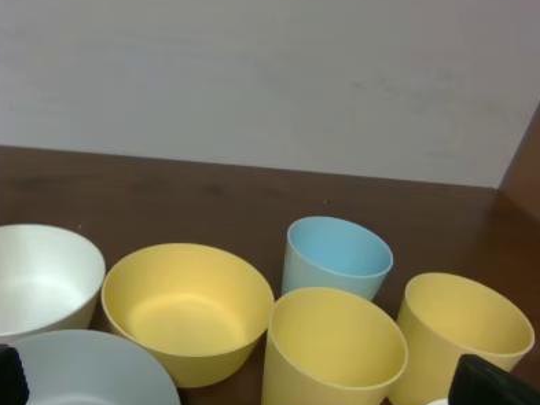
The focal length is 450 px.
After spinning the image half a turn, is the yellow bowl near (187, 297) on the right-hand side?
Yes
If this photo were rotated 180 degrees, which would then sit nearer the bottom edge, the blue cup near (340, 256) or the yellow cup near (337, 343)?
The blue cup
